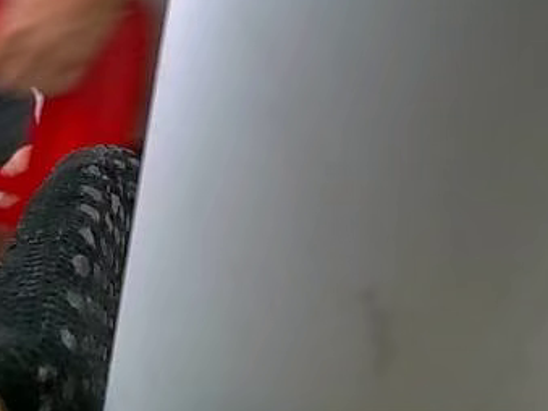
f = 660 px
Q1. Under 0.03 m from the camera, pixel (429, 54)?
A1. No.

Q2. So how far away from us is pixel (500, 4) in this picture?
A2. 4.3 cm.

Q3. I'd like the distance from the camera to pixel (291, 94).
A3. 4.8 cm.

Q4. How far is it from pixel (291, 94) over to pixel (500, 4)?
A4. 1.5 cm.

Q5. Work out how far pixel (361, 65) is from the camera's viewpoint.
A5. 4.6 cm.

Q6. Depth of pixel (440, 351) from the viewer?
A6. 5.5 cm.

